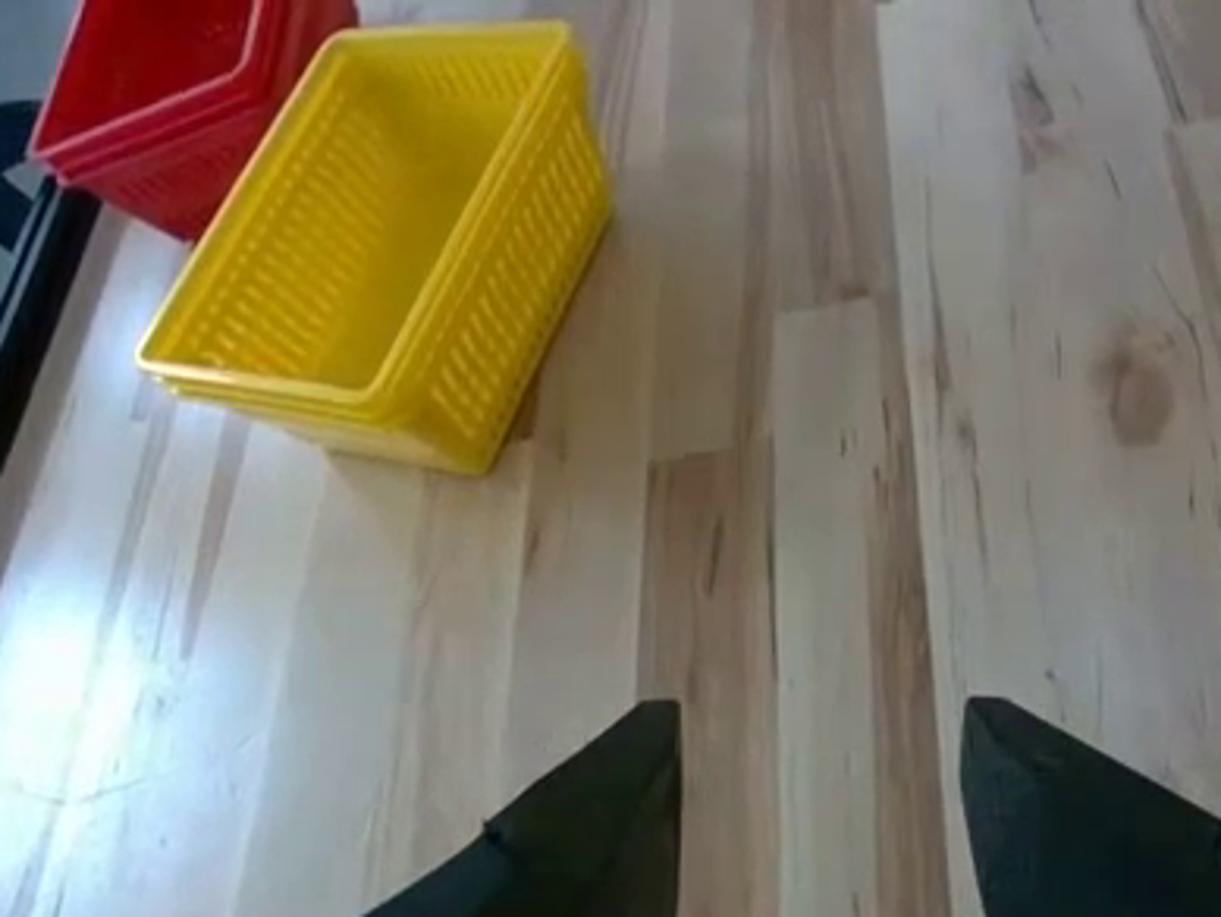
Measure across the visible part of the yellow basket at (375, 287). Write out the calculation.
True size ≈ 12.2 cm
Opposite edges: (259, 155), (565, 299)
Size in pixels = √((565 − 259)² + (299 − 155)²) = 338 px
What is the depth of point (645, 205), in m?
0.40
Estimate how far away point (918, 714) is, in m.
0.28
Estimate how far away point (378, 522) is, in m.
0.37
